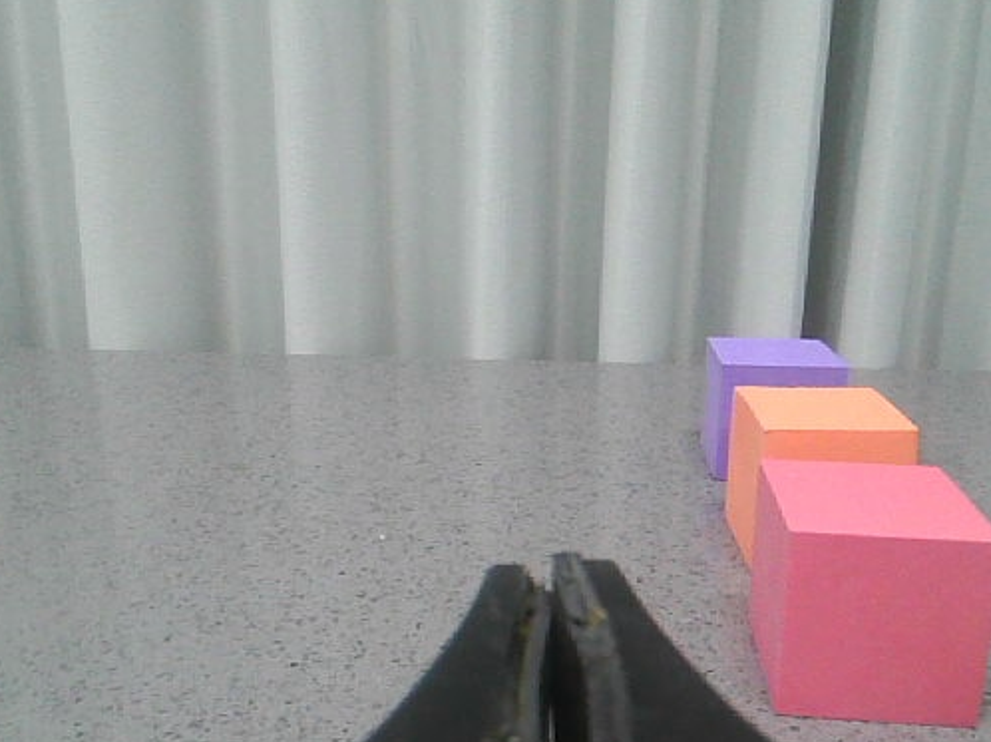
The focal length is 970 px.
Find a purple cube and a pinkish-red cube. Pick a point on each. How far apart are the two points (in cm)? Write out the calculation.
Purple cube: at (741, 361), depth ≈ 47.8 cm
Pinkish-red cube: at (878, 563), depth ≈ 28.1 cm
Difference across the image ≈ 6.7 cm
Depth difference = 47.8 - 28.1 = 19.7 cm
Straight-line distance = √(difference across the image² + depth difference²) = √(6.7² + 19.7²) = 20.8 cm
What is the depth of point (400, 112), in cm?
70.4
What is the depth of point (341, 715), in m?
0.294
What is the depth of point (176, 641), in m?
0.334
